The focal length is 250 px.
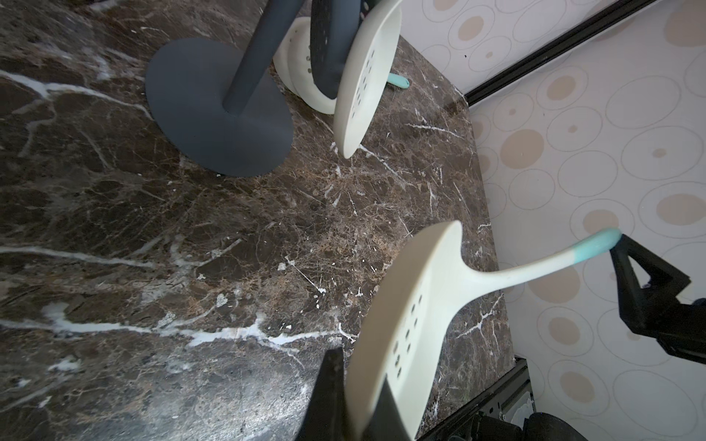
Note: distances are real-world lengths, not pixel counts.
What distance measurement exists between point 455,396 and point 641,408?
41.6cm

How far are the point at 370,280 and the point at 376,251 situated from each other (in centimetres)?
4.2

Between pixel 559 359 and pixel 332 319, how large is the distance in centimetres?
63.4

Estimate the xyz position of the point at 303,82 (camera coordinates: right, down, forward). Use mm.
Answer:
(-57, -156, 300)

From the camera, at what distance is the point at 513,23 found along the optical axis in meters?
0.59

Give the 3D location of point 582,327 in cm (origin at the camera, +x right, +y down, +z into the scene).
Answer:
(53.3, 23.2, 56.4)

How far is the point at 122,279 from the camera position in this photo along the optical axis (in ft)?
0.59

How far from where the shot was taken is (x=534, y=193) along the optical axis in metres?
0.66

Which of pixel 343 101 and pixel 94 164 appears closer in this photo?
pixel 343 101

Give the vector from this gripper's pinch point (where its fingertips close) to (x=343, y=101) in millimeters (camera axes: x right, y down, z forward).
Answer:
(-4, -119, 58)

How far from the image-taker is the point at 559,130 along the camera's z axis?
633mm

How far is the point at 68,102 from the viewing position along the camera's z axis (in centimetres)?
18.1

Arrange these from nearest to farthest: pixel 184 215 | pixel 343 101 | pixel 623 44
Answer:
pixel 343 101 → pixel 184 215 → pixel 623 44

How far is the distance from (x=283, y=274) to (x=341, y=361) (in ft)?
0.62

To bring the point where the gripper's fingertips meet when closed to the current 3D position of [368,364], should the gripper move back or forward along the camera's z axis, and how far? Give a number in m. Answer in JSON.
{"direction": "back", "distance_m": 0.028}

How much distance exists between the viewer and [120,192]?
189 mm

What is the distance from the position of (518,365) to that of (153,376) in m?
0.74

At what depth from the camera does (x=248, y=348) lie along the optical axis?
0.22 m

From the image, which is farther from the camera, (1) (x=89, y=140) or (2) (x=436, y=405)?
(2) (x=436, y=405)

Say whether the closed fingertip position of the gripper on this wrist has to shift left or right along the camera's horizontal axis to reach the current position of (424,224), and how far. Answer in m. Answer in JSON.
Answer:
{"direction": "right", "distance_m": 0.138}

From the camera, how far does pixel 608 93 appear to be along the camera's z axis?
0.57m

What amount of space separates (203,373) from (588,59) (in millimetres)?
945

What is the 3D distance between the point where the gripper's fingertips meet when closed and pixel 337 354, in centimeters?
1.1

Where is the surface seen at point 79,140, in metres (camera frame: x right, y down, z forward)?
(-0.198, -0.055, 0.180)

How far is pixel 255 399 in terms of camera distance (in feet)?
0.72

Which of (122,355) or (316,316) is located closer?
(122,355)

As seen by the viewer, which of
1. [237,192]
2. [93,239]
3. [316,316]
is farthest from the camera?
[316,316]
